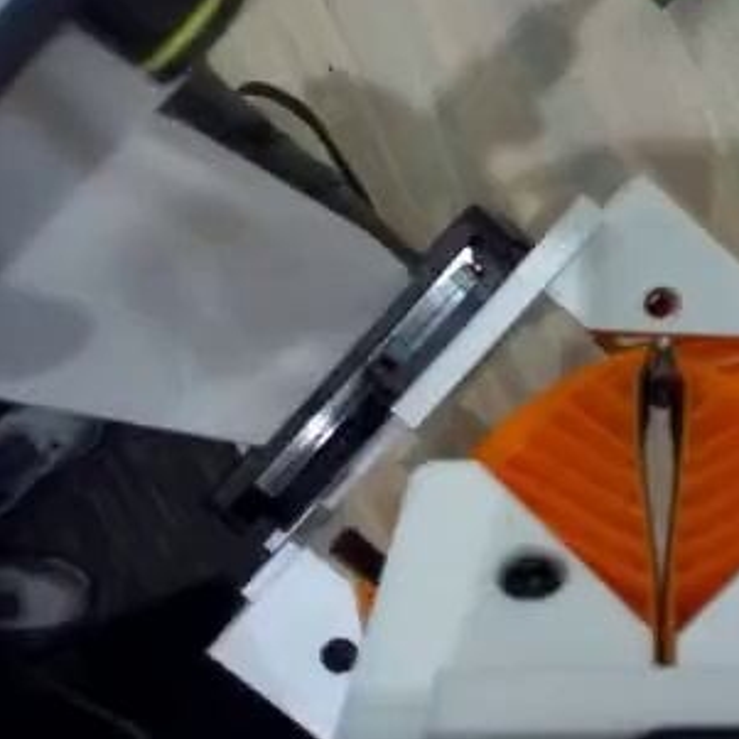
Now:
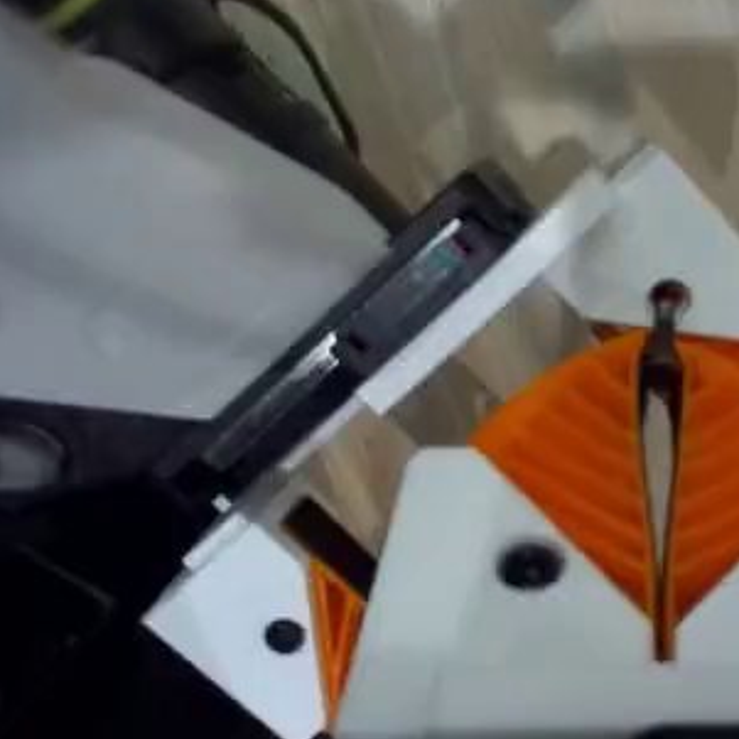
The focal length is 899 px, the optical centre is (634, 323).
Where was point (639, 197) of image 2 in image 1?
[626, 216]
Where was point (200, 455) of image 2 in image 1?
[254, 482]
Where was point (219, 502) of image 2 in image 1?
[275, 534]
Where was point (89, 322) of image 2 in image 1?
[161, 354]
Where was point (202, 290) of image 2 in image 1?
[252, 325]
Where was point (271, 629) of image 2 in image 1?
[327, 649]
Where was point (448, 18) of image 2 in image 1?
[442, 100]
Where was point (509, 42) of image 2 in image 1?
[500, 118]
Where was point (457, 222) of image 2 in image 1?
[468, 250]
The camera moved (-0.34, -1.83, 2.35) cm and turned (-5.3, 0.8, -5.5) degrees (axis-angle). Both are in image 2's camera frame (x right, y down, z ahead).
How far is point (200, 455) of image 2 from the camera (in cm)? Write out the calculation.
Match in image 1: (254, 482)
Lens distortion: small
Without the rotation = (254, 482) rotated by (5.3, -0.8, 5.5) degrees = (234, 361)
Parallax in y = 361 − 455 = -94 px
Pixels from centre = 361 − 323 = 38 px
Depth = (focal length × move down − pixels from centre × move ahead) / parallax = (899 × (-1.83) − 38 × 2.35) / (-94) = (-1645.17 − 89.3) / (-94) = -1734.47 / (-94) = 18.5 cm
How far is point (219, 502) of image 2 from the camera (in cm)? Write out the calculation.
Match in image 1: (275, 534)
Lens distortion: small
Without the rotation = (275, 534) rotated by (5.3, -0.8, 5.5) degrees = (252, 414)
Parallax in y = 414 − 502 = -88 px
Pixels from centre = 414 − 323 = 91 px
Depth = (focal length × move down − pixels from centre × move ahead) / parallax = (899 × (-1.83) − 91 × 2.35) / (-88) = (-1645.17 − 213.85) / (-88) = -1859.02 / (-88) = 21.1 cm
